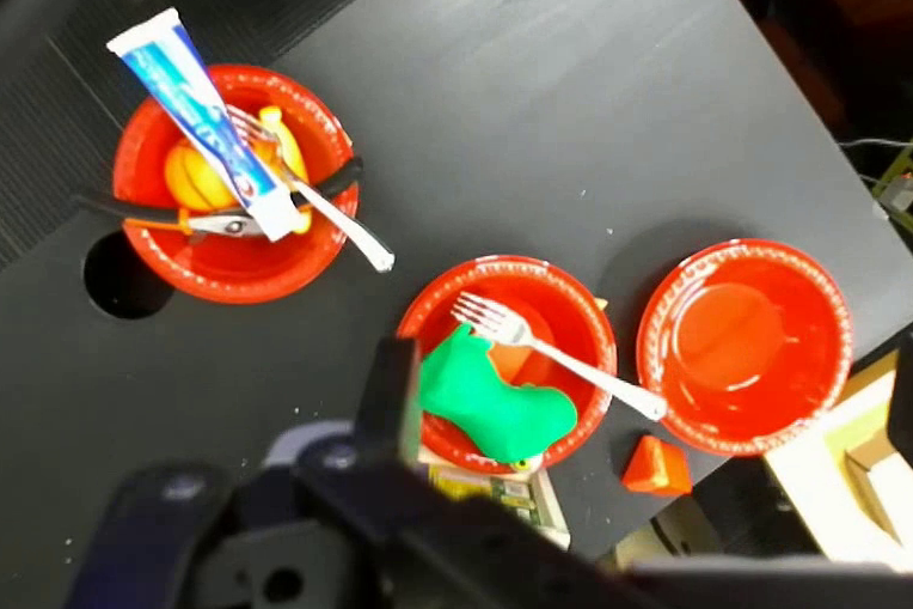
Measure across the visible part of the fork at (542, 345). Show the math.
Real size ≈ 17.9 cm
Edge pixels: (456, 302), (666, 408)
Apparent size = sqrt((666 - 456)^2 + (408 - 302)^2) = 235 px
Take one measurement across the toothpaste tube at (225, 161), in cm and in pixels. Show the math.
Real size ≈ 17.3 cm
Edge pixels: (138, 24), (276, 240)
Apparent size = sqrt((276 - 138)^2 + (240 - 24)^2) = 256 px
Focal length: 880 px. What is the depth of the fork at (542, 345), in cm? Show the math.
Distance from the camera = focal length * real size / apparent size = 880 * 17.9 / 235 = 67.0 cm
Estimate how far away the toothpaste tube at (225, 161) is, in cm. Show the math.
Distance from the camera = focal length * real size / apparent size = 880 * 17.3 / 256 = 59.5 cm
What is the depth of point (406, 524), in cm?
9.4
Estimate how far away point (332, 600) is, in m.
0.116
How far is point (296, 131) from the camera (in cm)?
65.6
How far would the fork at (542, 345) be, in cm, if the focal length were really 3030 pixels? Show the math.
Distance from the camera = focal length * real size / apparent size = 3030 * 17.9 / 235 = 230.8 cm
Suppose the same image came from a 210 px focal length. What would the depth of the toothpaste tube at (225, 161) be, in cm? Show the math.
Distance from the camera = focal length * real size / apparent size = 210 * 17.3 / 256 = 14.2 cm
